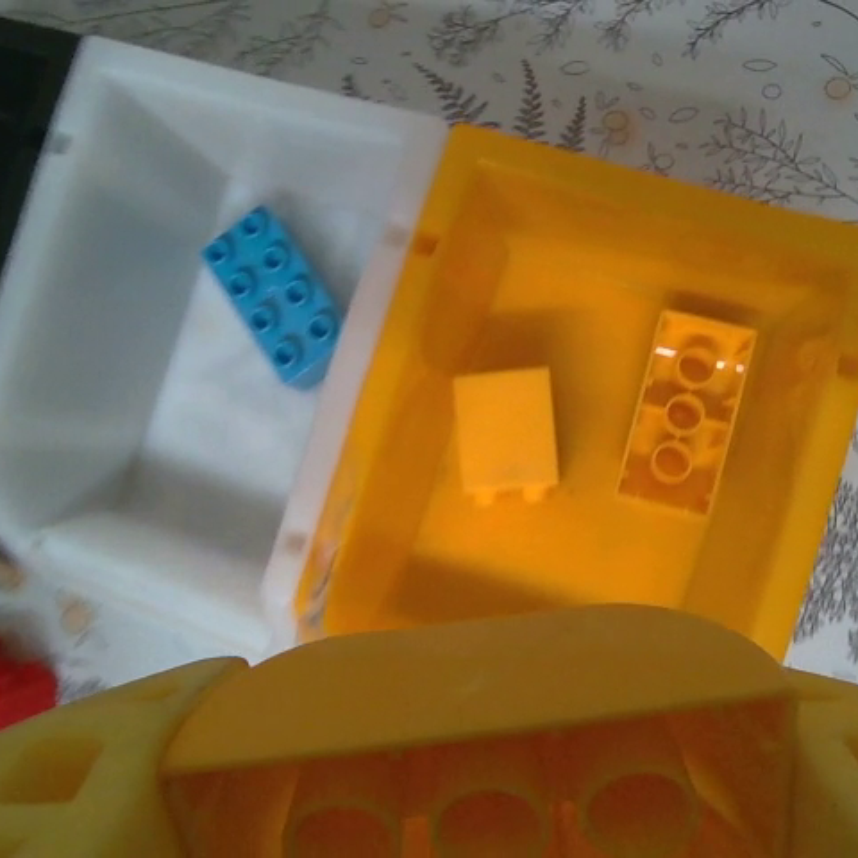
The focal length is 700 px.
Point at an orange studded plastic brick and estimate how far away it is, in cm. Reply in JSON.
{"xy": [471, 715], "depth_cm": 7.3}
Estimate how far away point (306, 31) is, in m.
0.286
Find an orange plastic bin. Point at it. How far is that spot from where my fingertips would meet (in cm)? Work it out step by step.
Where the fingertips would meet: at (484, 694), depth ≈ 9.3 cm
Orange plastic bin: at (685, 202), depth ≈ 18.1 cm
Forward = object depth − fingertip depth = 18.1 − 9.3 = 8.8 cm
Right of the fingertips ≈ 5.3 cm
Down from the fingertips ≈ -9.4 cm
Straight-line distance = √(forward² + right² + down²) = √(8.8² + 5.3² + (-9.4)²) = 13.9 cm
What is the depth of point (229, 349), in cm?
28.0
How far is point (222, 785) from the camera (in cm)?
7.4
